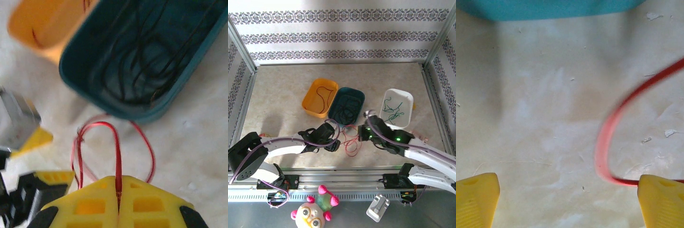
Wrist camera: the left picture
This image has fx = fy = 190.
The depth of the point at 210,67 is 0.247 m.
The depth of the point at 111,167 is 0.253 m.
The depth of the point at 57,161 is 0.285 m.
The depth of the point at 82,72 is 0.285 m.
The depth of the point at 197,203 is 0.206 m.
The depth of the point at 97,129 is 0.278 m.
